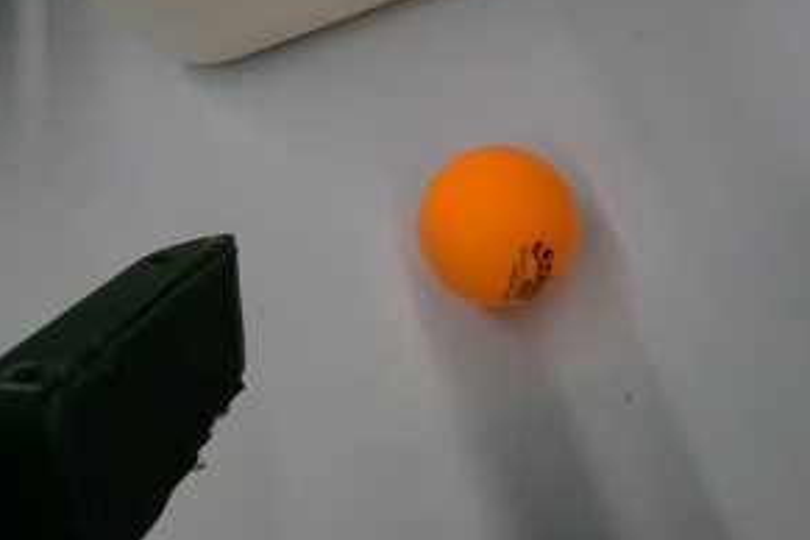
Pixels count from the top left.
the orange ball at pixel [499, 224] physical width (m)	0.04
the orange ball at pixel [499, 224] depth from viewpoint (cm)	14
